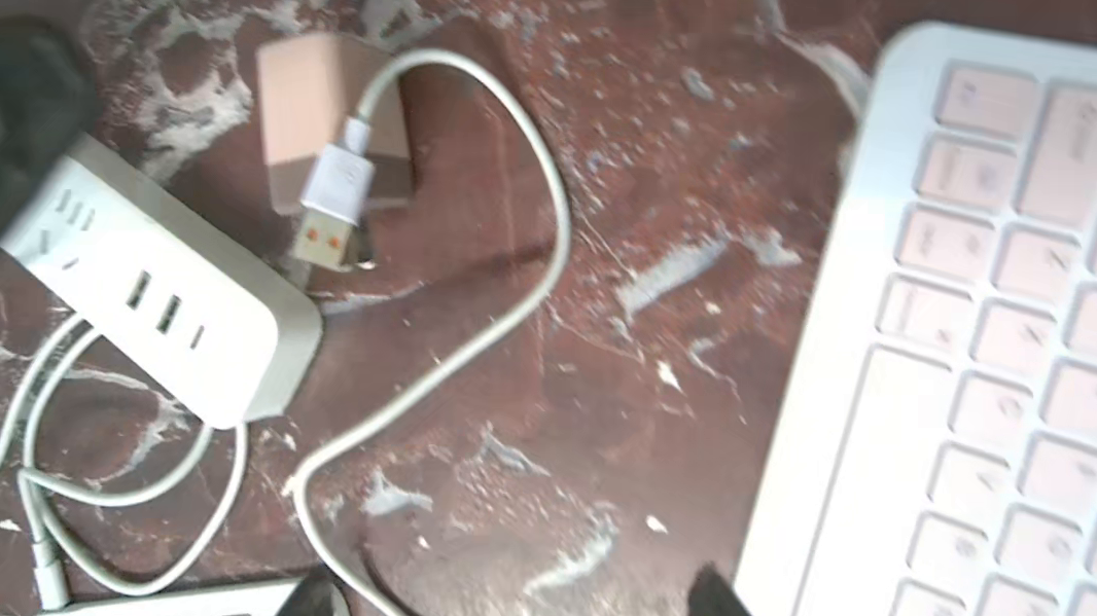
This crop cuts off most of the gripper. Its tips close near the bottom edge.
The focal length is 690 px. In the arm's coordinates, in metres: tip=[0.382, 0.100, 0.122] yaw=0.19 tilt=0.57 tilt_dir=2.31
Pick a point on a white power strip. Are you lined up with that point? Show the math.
White power strip: pixel (176, 292)
Going straight down, the gripper lands at: (629, 409)
Error right in the picture ≈ -0.139 m
Error up in the picture ≈ 0.029 m
Picture right, in the arm's axes = (cos(yaw), sin(yaw)) = (cos(0.19), sin(0.19)) = (0.982, 0.189)
Picture up, in the arm's axes = (-sin(yaw), cos(yaw)) = (-0.189, 0.982)
Move = error right · picture right + error up · picture up = -0.139 · (0.982, 0.189) + 0.029 · (-0.189, 0.982) = (-0.142, 0.002) m
Goal = tip + move = (0.382, 0.100) + (-0.142, 0.002) = (0.240, 0.102) m
Distance to move = √((-0.142)² + 0.002²) = 0.142 m
Lined up (within 0.02 m)? 0.142 ≥ 0.02, so no
